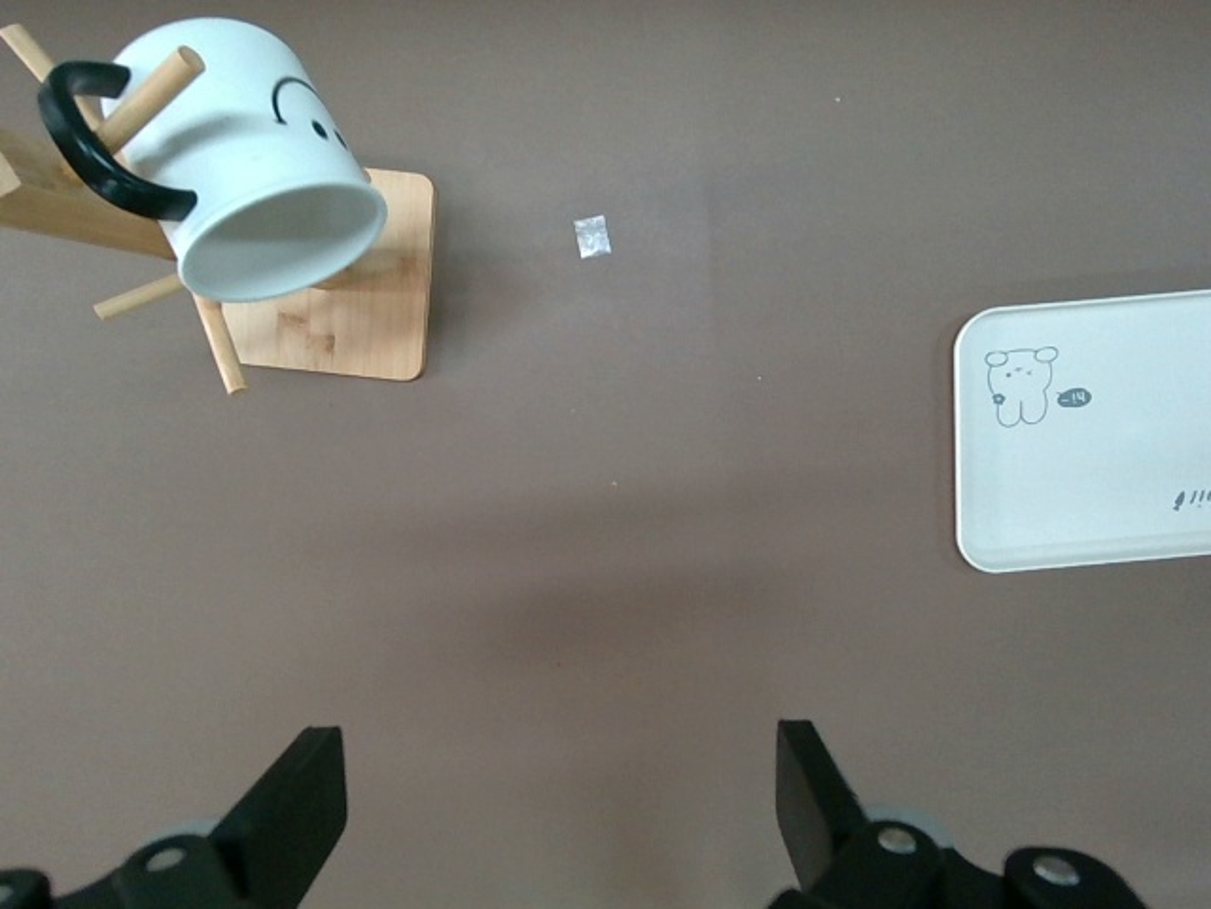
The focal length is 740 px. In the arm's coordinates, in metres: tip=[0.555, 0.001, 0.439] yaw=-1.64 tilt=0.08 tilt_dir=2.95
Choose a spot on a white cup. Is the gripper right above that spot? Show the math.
White cup: pixel (262, 199)
Going straight down, the gripper lands at: (604, 446)
Error right in the picture ≈ -0.128 m
Error up in the picture ≈ 0.145 m
Picture right, in the arm's axes = (cos(yaw), sin(yaw)) = (cos(-1.64), sin(-1.64)) = (-0.069, -0.998)
Picture up, in the arm's axes = (-sin(yaw), cos(yaw)) = (0.998, -0.069)
Move = error right × picture right + error up × picture up = -0.128 × (-0.069, -0.998) + 0.145 × (0.998, -0.069) = (0.154, 0.118) m
Target = tip + move = (0.555, 0.001) + (0.154, 0.118) = (0.709, 0.119) m
Distance to move = √(0.154² + 0.118²) = 0.194 m
Lined up (within 0.02 m)? 0.194 ≥ 0.02, so no
